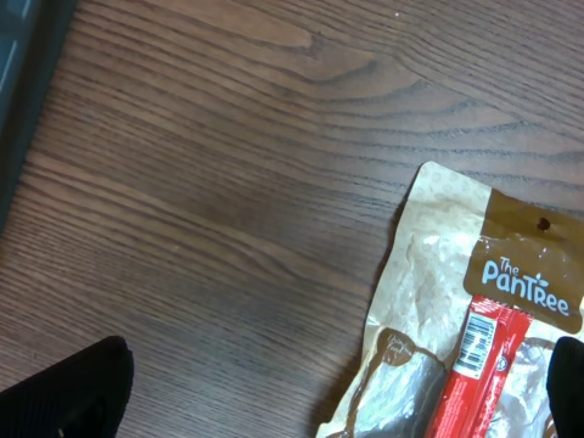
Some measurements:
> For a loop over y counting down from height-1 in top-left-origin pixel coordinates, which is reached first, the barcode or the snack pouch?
the barcode
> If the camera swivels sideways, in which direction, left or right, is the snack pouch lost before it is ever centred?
left
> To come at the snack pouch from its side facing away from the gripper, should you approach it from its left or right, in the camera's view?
right
